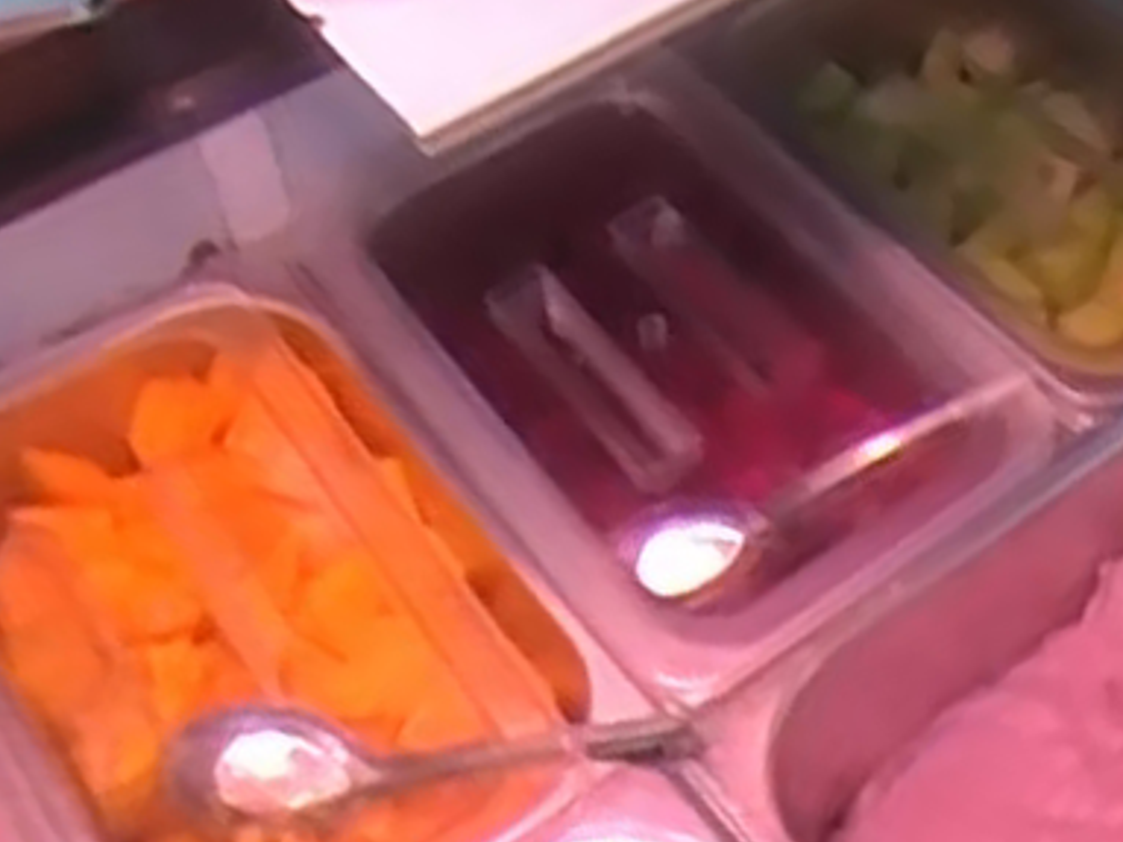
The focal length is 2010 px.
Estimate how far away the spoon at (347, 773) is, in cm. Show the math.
Edges: (167, 753), (696, 753)
Real size across the view ~ 15.8 cm
Size in the image = 696 - 167 = 529 px
Depth = focal length * real size / size in the image = 2010 * 15.8 / 529 = 60.0 cm
